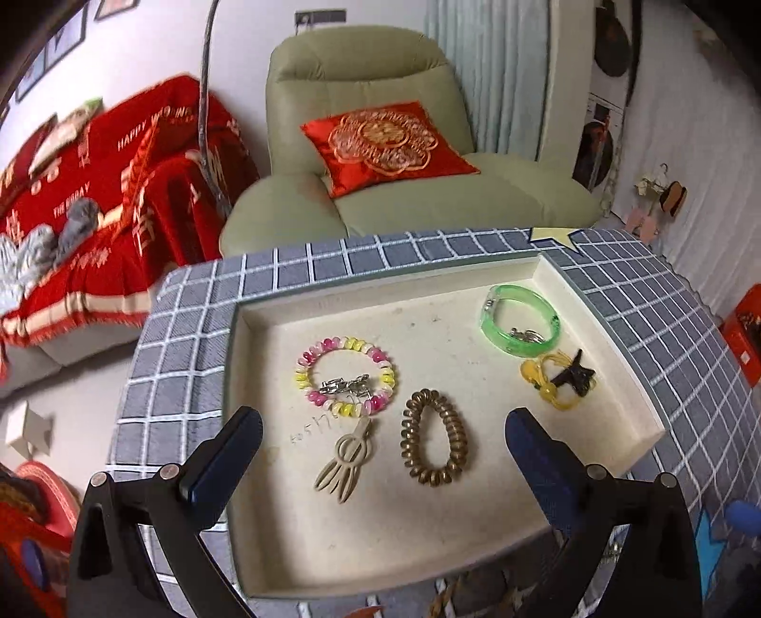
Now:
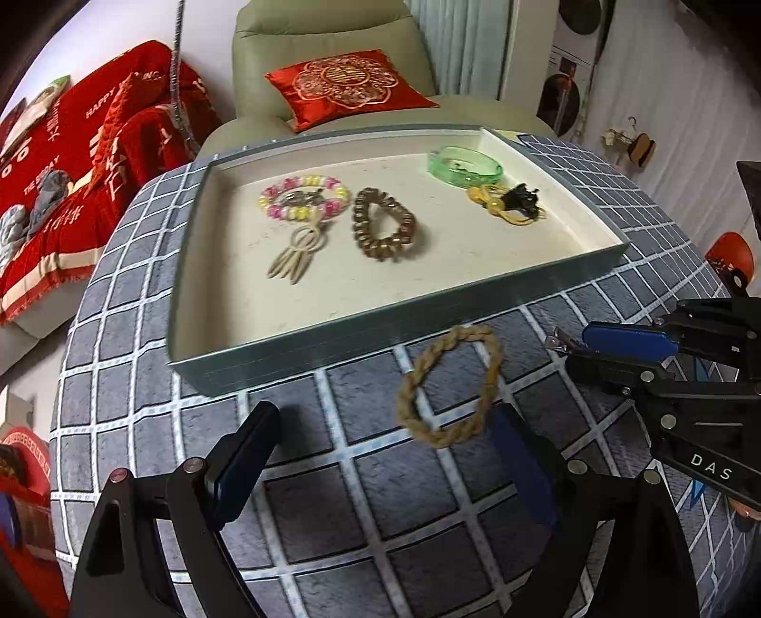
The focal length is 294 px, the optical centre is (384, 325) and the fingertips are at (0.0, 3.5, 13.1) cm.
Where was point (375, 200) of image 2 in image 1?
[427, 403]
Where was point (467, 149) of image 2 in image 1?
[520, 288]
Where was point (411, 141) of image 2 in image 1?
[461, 276]
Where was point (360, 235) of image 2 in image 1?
[411, 459]
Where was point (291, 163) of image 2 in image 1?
[329, 303]
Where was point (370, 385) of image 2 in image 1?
[410, 602]
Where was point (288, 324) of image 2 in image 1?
[339, 548]
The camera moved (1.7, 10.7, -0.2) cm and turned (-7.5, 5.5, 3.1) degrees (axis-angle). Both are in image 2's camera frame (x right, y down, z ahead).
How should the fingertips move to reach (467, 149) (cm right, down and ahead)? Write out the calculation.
In image 1: (520, 288)
Lens distortion: too large to triangulate
Estimated depth ≈ 25.2 cm
Right of the camera ≈ 8.5 cm
Down from the camera ≈ -17.9 cm
Offset = (right, down, depth) - fingertips = (8.5, -17.9, 25.2) - (0.0, 3.5, 13.1) = (8.5, -21.4, 12.1) cm
Is that point where the fingertips would close? no
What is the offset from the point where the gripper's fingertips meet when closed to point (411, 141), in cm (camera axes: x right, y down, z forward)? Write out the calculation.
In image 1: (461, 276)
Lens distortion: too large to triangulate
Estimated depth ≈ 25.5 cm
Right of the camera ≈ 2.8 cm
Down from the camera ≈ -18.6 cm
Offset = (right, down, depth) - fingertips = (2.8, -18.6, 25.5) - (0.0, 3.5, 13.1) = (2.8, -22.1, 12.4) cm
Is that point where the fingertips would close? no
